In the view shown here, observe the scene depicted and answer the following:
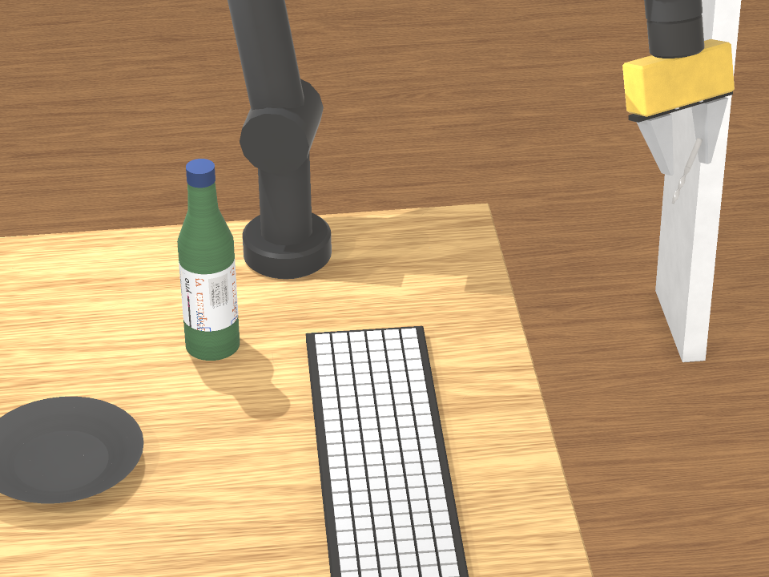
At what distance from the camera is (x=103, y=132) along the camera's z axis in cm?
445.7

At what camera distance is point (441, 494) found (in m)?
2.086

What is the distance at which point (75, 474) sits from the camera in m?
2.137

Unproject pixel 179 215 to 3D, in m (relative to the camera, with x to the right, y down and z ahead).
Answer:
(-0.408, -0.144, 4.193)

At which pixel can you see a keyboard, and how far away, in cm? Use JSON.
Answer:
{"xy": [382, 456], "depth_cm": 214.0}

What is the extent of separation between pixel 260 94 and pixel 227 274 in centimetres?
20.9

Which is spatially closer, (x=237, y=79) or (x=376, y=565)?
(x=376, y=565)

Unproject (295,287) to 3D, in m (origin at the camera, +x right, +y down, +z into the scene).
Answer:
(-0.101, -0.001, 2.407)

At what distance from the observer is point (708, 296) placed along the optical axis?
3704 millimetres

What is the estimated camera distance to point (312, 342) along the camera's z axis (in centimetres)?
229.8

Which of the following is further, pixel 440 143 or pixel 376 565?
pixel 440 143

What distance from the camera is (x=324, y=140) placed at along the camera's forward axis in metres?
4.422

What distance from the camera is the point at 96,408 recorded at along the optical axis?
2.203 m

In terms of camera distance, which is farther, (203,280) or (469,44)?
(469,44)

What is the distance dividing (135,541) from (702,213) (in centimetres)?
176.9

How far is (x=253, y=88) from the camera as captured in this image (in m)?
2.305

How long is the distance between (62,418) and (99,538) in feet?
0.602

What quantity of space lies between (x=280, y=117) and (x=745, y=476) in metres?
1.511
